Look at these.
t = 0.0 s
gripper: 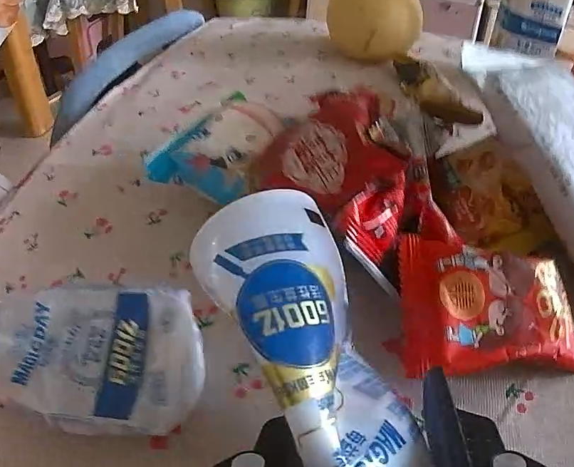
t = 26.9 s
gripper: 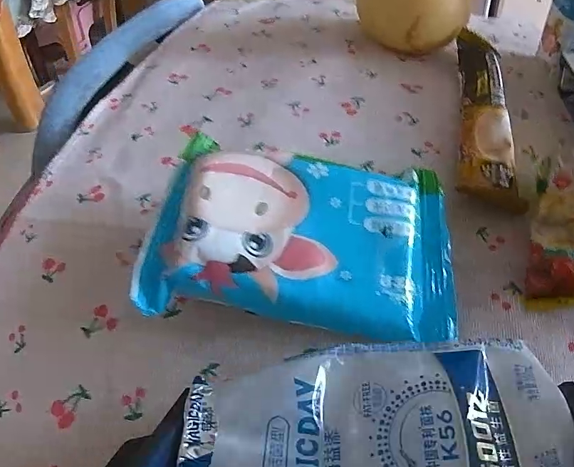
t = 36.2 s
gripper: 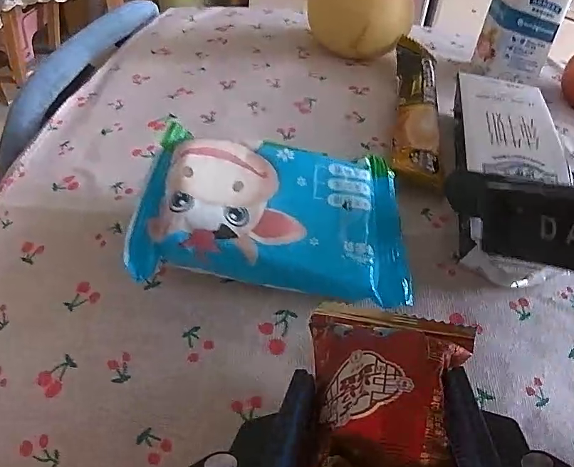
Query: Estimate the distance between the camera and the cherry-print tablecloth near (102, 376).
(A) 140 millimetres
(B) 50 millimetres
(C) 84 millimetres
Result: A
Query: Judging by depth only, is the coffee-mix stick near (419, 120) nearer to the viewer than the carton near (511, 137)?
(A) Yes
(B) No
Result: B
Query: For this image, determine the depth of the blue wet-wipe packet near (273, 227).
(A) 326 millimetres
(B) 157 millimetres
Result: B
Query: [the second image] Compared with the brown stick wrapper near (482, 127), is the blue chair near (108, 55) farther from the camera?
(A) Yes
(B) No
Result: A
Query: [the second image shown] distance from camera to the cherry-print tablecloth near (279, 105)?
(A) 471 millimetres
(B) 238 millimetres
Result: B
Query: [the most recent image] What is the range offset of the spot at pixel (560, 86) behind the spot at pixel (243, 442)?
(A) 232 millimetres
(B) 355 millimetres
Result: A
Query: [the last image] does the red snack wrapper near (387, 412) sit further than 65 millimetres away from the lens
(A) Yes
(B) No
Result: A
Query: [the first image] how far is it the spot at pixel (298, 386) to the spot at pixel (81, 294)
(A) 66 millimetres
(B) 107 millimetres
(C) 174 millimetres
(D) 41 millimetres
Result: B
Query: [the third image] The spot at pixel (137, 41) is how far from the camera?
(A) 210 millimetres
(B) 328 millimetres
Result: B
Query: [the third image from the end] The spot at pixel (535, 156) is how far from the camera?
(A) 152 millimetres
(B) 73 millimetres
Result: A
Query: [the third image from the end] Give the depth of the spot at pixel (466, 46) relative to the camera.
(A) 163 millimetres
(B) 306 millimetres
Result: A
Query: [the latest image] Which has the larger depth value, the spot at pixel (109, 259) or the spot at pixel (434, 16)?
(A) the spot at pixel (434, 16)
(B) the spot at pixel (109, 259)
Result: A
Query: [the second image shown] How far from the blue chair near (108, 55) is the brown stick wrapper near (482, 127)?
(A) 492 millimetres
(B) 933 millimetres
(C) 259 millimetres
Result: C
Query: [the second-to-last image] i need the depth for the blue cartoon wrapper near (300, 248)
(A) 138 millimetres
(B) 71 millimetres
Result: A
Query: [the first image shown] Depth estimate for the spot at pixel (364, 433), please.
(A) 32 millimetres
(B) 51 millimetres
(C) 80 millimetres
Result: C
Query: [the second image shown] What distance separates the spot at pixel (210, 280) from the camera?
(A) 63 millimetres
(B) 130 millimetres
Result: B
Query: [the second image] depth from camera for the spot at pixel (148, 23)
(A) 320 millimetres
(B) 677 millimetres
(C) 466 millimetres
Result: A
